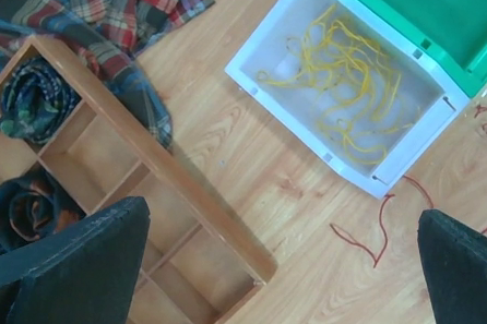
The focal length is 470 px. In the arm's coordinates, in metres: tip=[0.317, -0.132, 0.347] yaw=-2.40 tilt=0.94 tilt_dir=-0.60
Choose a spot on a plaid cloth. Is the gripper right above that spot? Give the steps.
Plaid cloth: at (38, 103)
Where the gripper would land: (380, 185)
Offset right in the image: about -0.331 m
Offset up in the image: about 0.073 m
Image right, in the arm's axes = (cos(yaw), sin(yaw)) = (cos(-2.40), sin(-2.40)) = (-0.737, -0.675)
Image up, in the arm's axes = (-sin(yaw), cos(yaw)) = (0.675, -0.737)
Move = offset right * image right + offset up * image up = -0.331 * (-0.737, -0.675) + 0.073 * (0.675, -0.737) = (0.293, 0.170) m
Target = tip + move = (0.317, -0.132) + (0.293, 0.170) = (0.610, 0.038) m
Distance to move = sqrt(0.293^2 + 0.170^2) = 0.339 m
Lined up (within 0.02 m)? 0.339 >= 0.02, so no
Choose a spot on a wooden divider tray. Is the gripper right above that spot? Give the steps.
Wooden divider tray: at (209, 264)
Where the gripper would land: (380, 185)
Offset right in the image: about -0.184 m
Offset up in the image: about -0.092 m
Image right, in the arm's axes = (cos(yaw), sin(yaw)) = (cos(-2.40), sin(-2.40)) = (-0.737, -0.675)
Image up, in the arm's axes = (-sin(yaw), cos(yaw)) = (0.675, -0.737)
Move = offset right * image right + offset up * image up = -0.184 * (-0.737, -0.675) + (-0.092) * (0.675, -0.737) = (0.074, 0.192) m
Target = tip + move = (0.317, -0.132) + (0.074, 0.192) = (0.391, 0.060) m
Distance to move = sqrt(0.074^2 + 0.192^2) = 0.206 m
Lined up (within 0.02 m)? 0.206 >= 0.02, so no
